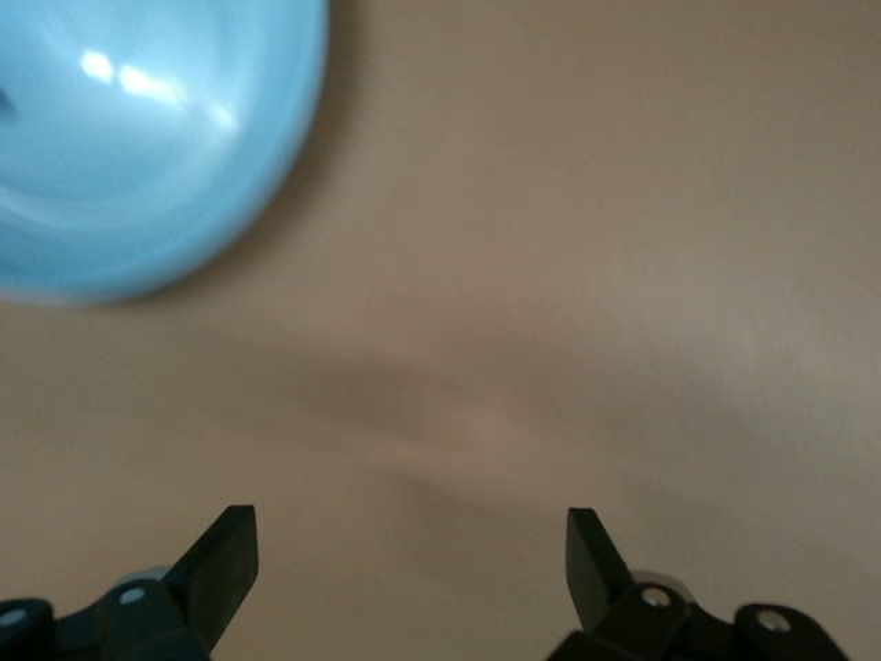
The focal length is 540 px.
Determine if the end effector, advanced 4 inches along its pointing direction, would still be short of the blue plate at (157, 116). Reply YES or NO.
NO.
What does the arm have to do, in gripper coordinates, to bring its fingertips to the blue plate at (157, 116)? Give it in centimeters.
Left 9.9 centimeters / up 14.2 centimeters / forward 5.0 centimeters.
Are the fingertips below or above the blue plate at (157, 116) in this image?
Below.
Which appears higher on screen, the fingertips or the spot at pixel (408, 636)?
The fingertips.
